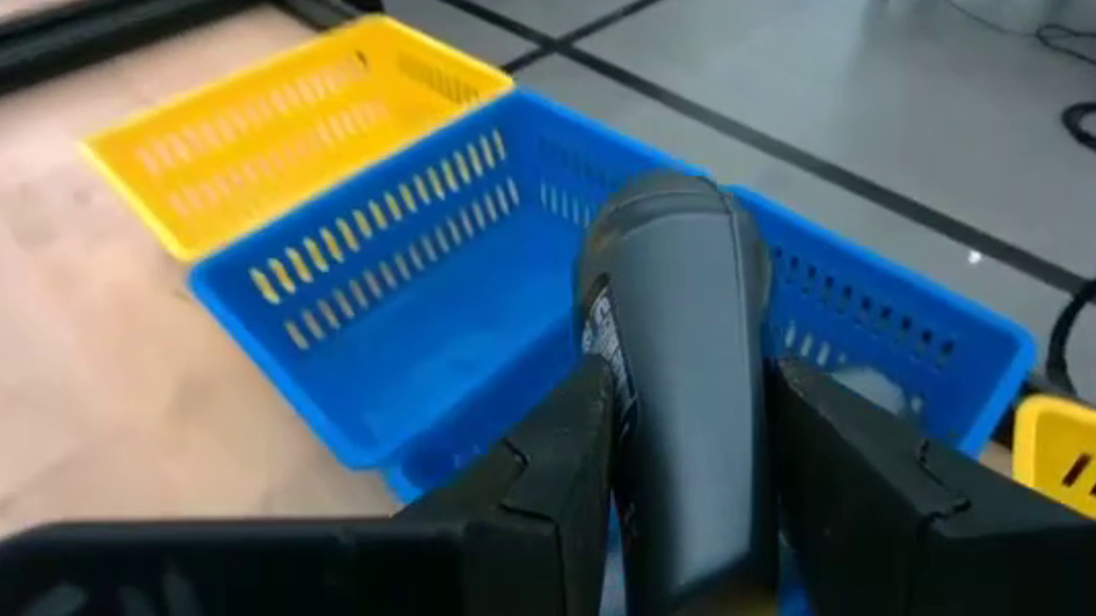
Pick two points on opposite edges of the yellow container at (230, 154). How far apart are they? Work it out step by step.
Physical size ≈ 15.3 cm
Edge pixels: (134, 203), (448, 47)
Apparent size = √((448 − 134)² + (203 − 47)²) = 351 px
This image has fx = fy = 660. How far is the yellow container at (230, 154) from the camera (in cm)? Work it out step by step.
Distance from the camera = focal length × physical size ÷ apparent size = 660 × 15.3 ÷ 351 = 28.8 cm
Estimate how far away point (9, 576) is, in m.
0.035
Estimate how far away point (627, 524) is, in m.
0.091
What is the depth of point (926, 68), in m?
2.038
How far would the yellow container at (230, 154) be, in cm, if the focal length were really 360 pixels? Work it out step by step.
Distance from the camera = focal length × physical size ÷ apparent size = 360 × 15.3 ÷ 351 = 15.7 cm
